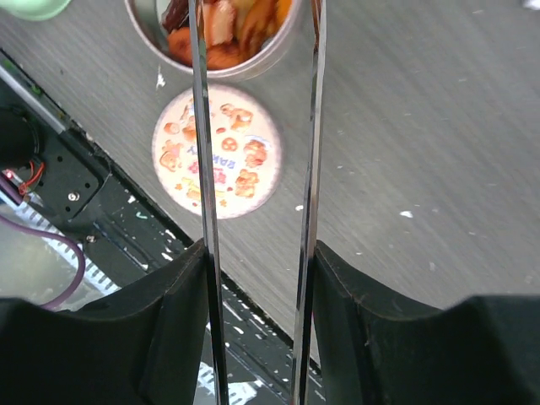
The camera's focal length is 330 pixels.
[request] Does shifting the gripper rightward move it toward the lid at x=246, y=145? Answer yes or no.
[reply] no
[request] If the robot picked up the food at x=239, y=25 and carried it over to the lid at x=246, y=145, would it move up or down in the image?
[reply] down
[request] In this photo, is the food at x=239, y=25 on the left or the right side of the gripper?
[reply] left
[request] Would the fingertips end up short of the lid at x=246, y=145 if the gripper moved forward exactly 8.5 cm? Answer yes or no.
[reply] yes
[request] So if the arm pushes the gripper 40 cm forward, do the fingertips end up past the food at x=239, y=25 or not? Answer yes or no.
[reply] yes
